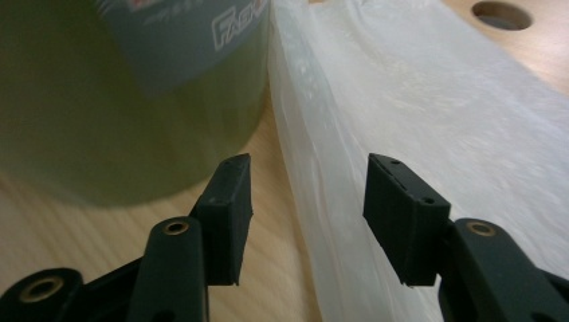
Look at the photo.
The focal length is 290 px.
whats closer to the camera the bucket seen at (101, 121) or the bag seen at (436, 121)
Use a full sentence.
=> The nearer to the camera, of the bucket seen at (101, 121) and the bag seen at (436, 121), is the bucket.
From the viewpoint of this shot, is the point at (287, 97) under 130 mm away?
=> No.
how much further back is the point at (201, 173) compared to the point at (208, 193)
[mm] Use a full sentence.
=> How much farther the point at (201, 173) is than the point at (208, 193) from the camera: 82 mm.
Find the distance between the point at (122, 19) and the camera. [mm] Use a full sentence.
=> Along the camera's viewing axis, the point at (122, 19) is 77 mm out.
